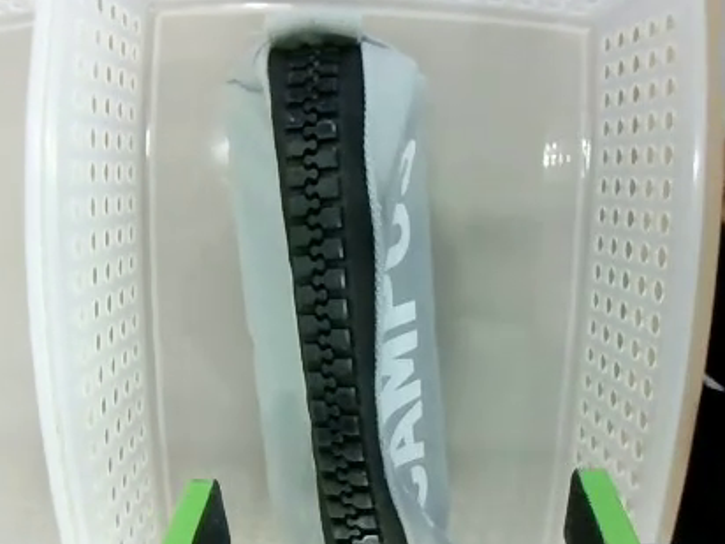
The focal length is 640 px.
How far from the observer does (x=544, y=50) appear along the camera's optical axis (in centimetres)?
25.6

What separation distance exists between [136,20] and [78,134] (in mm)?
68

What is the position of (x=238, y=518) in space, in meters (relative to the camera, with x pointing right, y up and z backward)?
(-0.058, -0.112, -0.276)

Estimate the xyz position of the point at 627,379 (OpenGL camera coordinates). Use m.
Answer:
(0.100, -0.040, -0.226)

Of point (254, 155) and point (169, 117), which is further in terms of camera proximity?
point (169, 117)

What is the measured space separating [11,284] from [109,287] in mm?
70

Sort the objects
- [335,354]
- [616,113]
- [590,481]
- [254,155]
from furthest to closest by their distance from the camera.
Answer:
1. [616,113]
2. [254,155]
3. [335,354]
4. [590,481]

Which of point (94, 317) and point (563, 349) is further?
point (563, 349)

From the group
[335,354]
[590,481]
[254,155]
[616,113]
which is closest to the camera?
[590,481]

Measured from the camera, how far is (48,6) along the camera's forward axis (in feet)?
0.57

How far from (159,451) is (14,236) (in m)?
0.12

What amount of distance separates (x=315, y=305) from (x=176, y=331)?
0.12m

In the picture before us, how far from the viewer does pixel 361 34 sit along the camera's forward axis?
0.19m

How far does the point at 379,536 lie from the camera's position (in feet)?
0.59

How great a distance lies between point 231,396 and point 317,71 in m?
0.15

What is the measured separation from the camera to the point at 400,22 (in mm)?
252

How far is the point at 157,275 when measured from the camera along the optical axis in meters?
0.26

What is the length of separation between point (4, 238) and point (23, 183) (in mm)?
26

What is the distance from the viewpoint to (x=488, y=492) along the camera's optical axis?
27.8cm

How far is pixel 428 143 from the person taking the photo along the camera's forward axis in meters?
0.26

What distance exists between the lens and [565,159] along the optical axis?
0.855 ft

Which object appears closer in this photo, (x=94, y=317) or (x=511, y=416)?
(x=94, y=317)

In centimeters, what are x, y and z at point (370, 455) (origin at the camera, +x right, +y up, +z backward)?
(0.2, -5.1, -17.3)
